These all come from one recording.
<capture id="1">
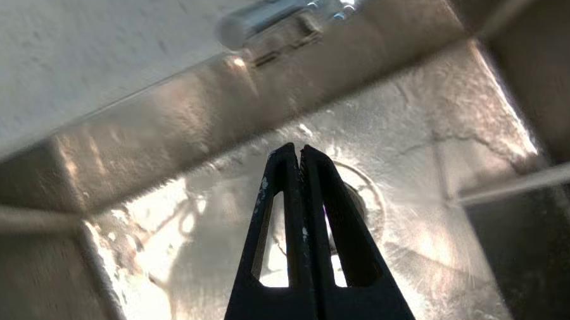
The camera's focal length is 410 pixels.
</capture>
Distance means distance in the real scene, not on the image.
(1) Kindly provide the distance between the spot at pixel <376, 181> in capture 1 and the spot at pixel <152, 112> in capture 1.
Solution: 26.1 cm
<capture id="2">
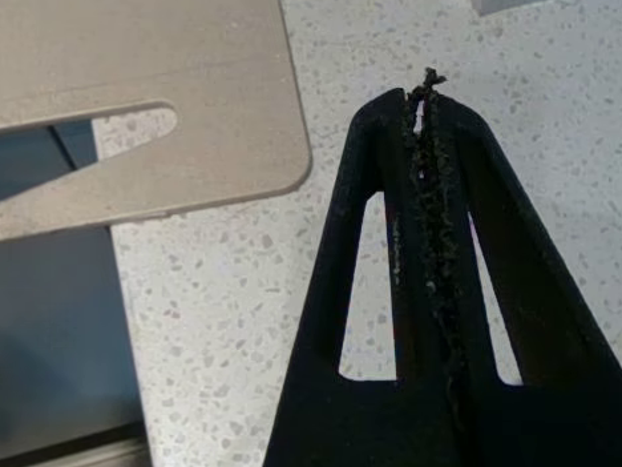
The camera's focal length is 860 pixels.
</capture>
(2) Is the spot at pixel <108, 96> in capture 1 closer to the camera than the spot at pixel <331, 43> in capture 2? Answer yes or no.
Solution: Yes
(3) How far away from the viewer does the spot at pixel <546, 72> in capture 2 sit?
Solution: 34.4 cm
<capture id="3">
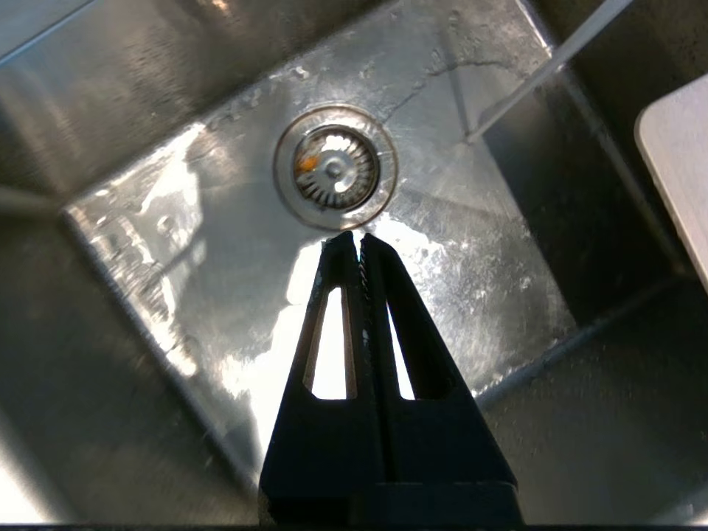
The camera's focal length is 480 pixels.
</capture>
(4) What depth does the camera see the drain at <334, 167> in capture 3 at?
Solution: 45.1 cm
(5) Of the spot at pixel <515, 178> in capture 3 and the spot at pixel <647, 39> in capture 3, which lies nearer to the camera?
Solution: The spot at pixel <647, 39> in capture 3
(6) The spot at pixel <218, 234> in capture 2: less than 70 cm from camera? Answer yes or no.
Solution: Yes
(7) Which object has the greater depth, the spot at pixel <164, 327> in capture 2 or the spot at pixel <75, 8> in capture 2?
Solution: The spot at pixel <75, 8> in capture 2
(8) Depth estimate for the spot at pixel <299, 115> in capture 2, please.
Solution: 33.7 cm
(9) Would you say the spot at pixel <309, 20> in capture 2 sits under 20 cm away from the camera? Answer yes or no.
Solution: No
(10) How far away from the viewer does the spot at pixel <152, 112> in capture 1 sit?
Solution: 26.4 cm
